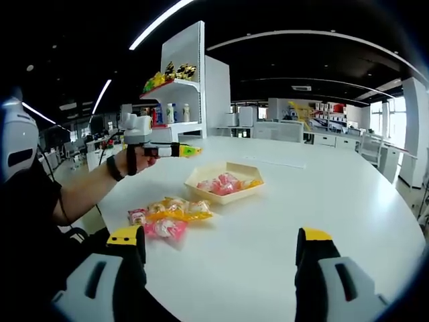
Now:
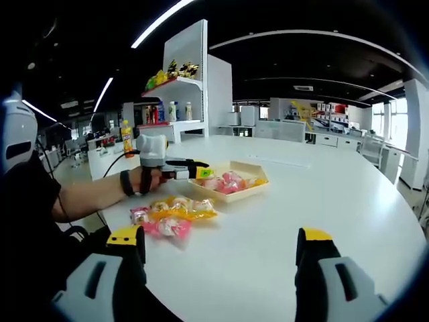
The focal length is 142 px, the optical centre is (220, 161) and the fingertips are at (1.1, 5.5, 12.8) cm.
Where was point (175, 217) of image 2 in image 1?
[172, 218]
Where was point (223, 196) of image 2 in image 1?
[218, 197]
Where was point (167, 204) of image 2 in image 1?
[163, 206]
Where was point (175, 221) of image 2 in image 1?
[171, 222]
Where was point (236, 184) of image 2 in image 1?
[231, 186]
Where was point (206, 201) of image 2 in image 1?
[202, 203]
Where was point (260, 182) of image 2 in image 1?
[256, 183]
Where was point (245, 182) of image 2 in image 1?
[241, 183]
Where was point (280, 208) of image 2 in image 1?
[276, 209]
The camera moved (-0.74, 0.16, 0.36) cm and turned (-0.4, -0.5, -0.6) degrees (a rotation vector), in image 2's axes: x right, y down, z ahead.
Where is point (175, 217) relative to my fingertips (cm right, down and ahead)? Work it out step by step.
Match in image 1: (172, 218)
Lens distortion: small
With the camera's turn undone = (172, 218) rotated by (0.4, 0.5, 0.6) degrees = (173, 216)
Parallax in x = 173 - 175 = -2 px, too small to triangulate
Estimated depth: about 23.2 cm
Right of the camera: about -8.1 cm
Down from the camera: about 10.0 cm
From the fingertips = (right, down, depth) - fingertips = (-8.1, 10.0, 23.2) - (1.1, 5.5, 12.8) = (-9.2, 4.5, 10.4) cm
Between the fingers? no
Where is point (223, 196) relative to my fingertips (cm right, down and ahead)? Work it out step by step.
Match in image 1: (218, 197)
Lens distortion: small
With the camera's turn undone = (218, 197) rotated by (0.4, 0.5, 0.6) degrees = (219, 196)
Parallax in x = 219 - 223 = -4 px, too small to triangulate
Estimated depth: about 27.8 cm
Right of the camera = (x - centre x) * depth / focal length = (223 - 220) * 27.8 / 142 = 0.6 cm
Down from the camera = (y - centre y) * depth / focal length = (196 - 161) * 27.8 / 142 = 6.9 cm
From the fingertips = (right, down, depth) - fingertips = (0.6, 6.9, 27.8) - (1.1, 5.5, 12.8) = (-0.5, 1.4, 15.0) cm
Between the fingers? no
